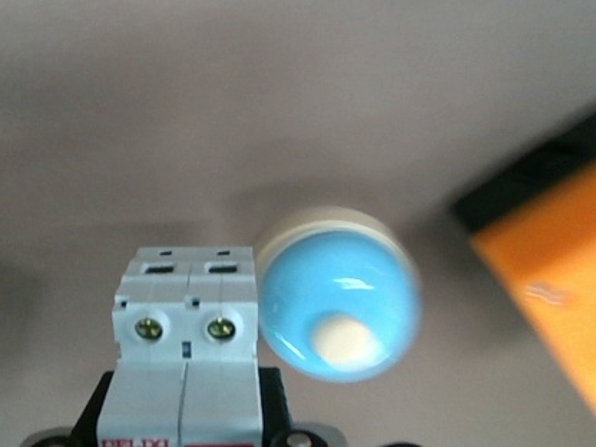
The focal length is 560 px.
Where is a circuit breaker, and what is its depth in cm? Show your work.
Position in the image: (189, 387)
Opposite edges: (108, 391), (260, 391)
Apparent span = 260 - 108 = 152 px
Real span ≈ 3.5 cm
Depth = focal length * real span / apparent span = 560 * 3.5 / 152 = 12.9 cm
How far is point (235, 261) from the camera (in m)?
0.161
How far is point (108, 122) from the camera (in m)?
0.206
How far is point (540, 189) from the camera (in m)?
0.182
